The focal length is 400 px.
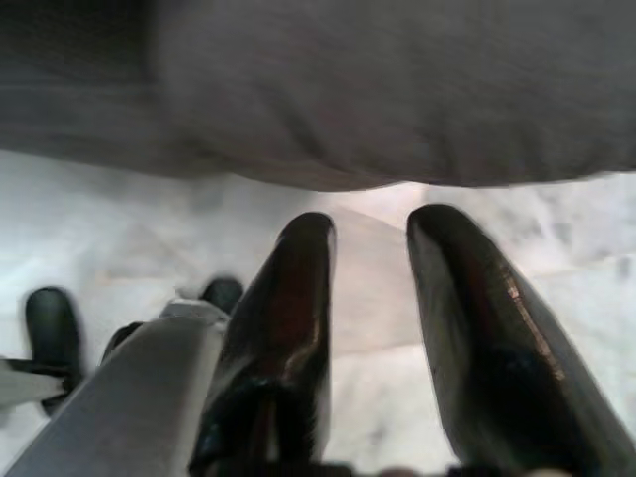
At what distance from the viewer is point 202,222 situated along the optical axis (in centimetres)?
62.3

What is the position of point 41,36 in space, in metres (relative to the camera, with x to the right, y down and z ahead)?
(-0.139, -0.098, 0.198)

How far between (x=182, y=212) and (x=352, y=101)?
528 millimetres

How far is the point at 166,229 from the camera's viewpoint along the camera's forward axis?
2.004 ft

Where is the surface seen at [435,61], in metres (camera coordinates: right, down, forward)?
(0.036, -0.053, 0.123)

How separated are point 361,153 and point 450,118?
37 millimetres

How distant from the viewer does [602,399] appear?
68 mm

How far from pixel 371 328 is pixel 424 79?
58.8 cm

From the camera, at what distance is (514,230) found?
2.535ft

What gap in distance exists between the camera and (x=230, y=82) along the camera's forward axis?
0.520 ft

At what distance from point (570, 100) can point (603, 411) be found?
0.10 metres

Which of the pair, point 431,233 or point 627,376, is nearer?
point 431,233

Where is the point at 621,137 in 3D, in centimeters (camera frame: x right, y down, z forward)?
(10.2, -3.2, 13.3)

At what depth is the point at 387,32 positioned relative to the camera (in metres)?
0.12

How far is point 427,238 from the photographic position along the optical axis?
0.326 feet

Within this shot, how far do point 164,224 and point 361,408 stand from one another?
44.1cm

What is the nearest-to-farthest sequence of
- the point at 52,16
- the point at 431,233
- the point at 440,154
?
the point at 431,233 < the point at 440,154 < the point at 52,16

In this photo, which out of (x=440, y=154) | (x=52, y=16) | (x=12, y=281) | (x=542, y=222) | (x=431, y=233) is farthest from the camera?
(x=542, y=222)

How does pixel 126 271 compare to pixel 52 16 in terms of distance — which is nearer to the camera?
pixel 52 16

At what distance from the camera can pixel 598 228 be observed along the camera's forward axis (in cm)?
82.5

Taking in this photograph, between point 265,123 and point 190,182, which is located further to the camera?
point 190,182

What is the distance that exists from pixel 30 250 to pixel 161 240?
0.18m

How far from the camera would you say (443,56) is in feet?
0.40
